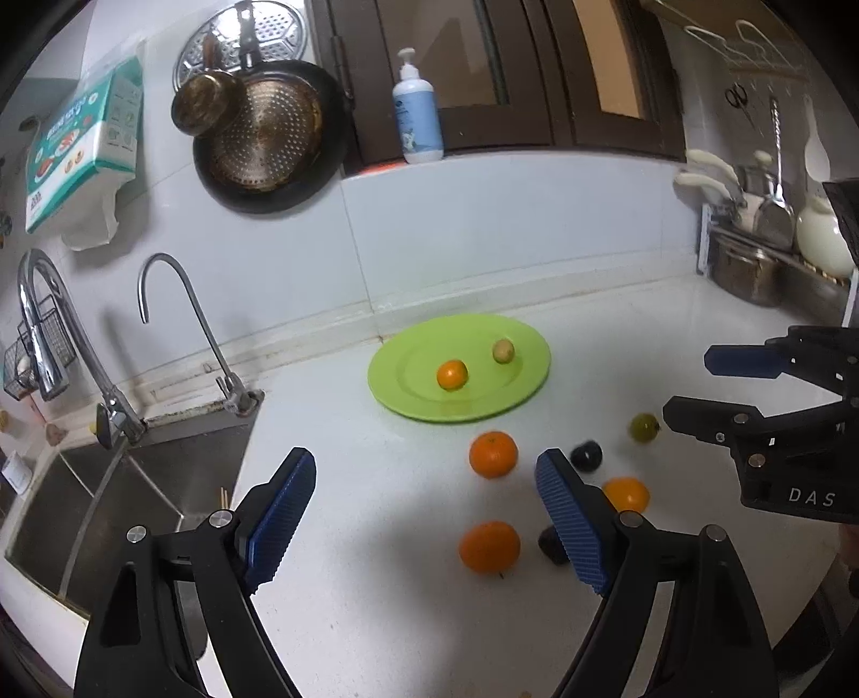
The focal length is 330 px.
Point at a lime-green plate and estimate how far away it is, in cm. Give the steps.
Position in the image: (401, 376)
Endpoints: (368, 381), (549, 355)
Span in pixels = √((549 - 368)² + (381 - 355)²) = 183 px
Real span ≈ 21.1 cm
Depth = focal length · real span / span in pixels = 330 · 21.1 / 183 = 38.0 cm
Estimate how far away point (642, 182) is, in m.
0.44
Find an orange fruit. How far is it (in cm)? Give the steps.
Position in the image: (493, 454)
Endpoints: (468, 454), (517, 454)
Span in pixels = 517 - 468 = 49 px
Real span ≈ 3.9 cm
Depth = focal length · real span / span in pixels = 330 · 3.9 / 49 = 26.3 cm
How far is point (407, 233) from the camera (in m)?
0.44
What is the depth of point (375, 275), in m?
0.47
